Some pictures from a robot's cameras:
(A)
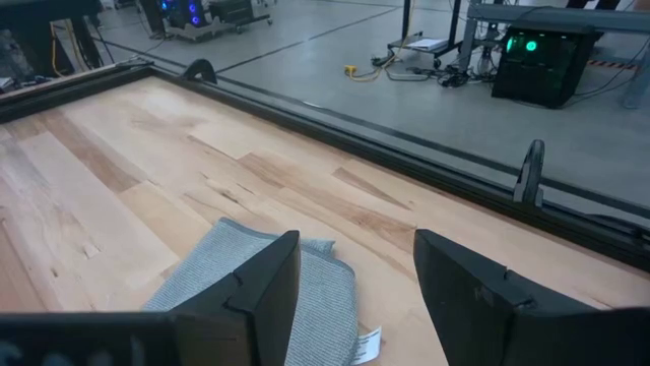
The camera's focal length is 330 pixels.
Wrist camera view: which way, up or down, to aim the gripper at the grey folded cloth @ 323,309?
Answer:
Down.
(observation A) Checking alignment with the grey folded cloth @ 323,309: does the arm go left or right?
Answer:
Left.
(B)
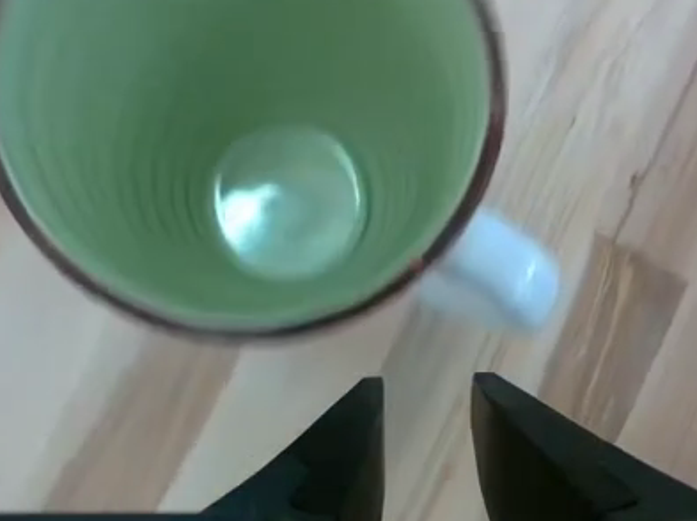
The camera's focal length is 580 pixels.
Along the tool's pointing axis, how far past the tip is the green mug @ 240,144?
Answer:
0.088 meters.
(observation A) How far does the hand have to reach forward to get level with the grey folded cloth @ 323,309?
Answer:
0.093 meters.
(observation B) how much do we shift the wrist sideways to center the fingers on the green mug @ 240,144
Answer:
0.052 meters to the left.
